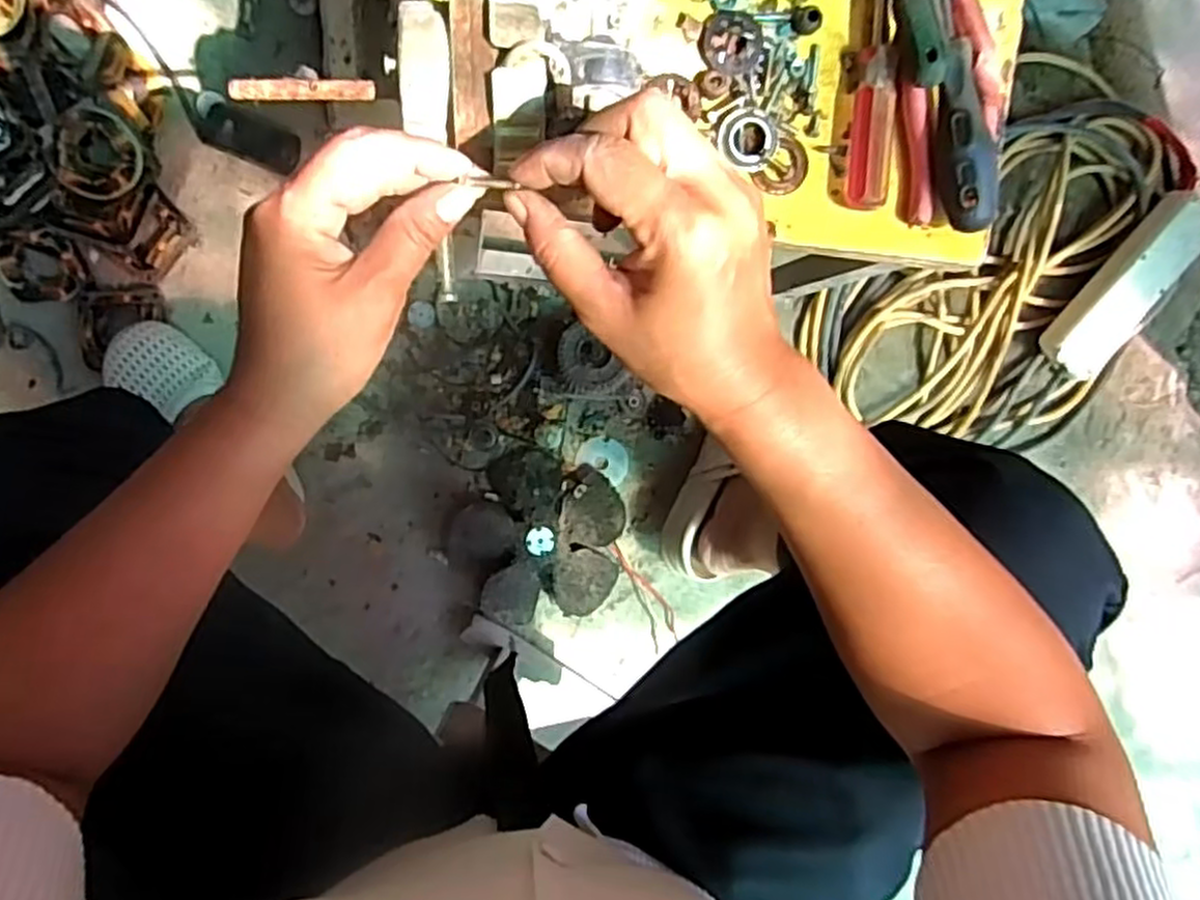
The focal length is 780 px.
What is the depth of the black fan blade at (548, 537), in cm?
86.2
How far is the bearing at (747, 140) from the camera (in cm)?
42.9
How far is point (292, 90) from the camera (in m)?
0.361
